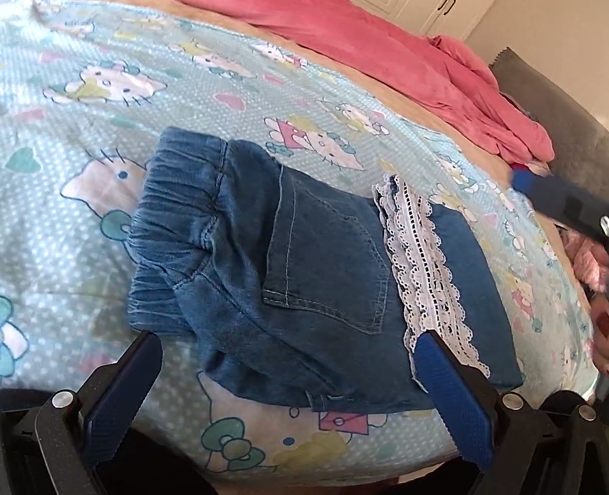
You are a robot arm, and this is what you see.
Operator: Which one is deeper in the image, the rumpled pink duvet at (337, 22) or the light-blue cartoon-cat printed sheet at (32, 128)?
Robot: I think the rumpled pink duvet.
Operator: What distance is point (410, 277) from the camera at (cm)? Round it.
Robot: About 24cm.
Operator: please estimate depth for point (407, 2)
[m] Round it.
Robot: That's 2.01m.
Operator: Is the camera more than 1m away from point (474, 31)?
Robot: Yes.
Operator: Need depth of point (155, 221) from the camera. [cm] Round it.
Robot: 12cm or so.
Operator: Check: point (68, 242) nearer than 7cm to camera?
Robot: No.
